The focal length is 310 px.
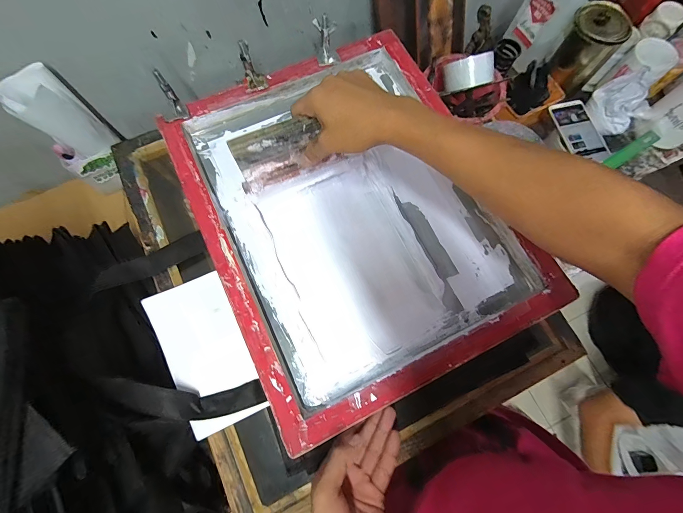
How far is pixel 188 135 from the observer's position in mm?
477

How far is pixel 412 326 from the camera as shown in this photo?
414 millimetres

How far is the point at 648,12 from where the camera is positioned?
2.177 ft

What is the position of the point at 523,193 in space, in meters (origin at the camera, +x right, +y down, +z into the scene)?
(0.153, -0.053, 0.257)

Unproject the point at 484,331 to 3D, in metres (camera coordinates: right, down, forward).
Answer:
(0.179, 0.093, 0.381)

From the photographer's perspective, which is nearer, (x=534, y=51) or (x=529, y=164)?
(x=529, y=164)

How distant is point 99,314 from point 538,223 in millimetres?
538

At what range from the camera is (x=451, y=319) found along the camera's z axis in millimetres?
415

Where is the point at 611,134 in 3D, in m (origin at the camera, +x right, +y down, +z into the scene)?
(0.591, -0.266, 0.670)

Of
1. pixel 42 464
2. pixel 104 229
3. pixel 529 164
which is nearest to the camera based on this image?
pixel 529 164

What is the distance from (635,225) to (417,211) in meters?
0.26

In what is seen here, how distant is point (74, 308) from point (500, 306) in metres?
0.57

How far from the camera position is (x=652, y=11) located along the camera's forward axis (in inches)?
26.42

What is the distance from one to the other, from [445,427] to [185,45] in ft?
2.32

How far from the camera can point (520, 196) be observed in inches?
10.25

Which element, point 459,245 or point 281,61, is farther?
point 281,61

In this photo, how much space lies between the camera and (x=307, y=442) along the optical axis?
13.73 inches

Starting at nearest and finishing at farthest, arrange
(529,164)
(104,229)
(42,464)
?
(529,164) < (42,464) < (104,229)

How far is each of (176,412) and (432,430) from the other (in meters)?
0.32

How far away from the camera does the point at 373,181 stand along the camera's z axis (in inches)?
18.40

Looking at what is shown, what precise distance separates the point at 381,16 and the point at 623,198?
0.54m

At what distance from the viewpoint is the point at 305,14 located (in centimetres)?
55.6

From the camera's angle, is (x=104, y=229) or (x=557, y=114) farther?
(x=557, y=114)
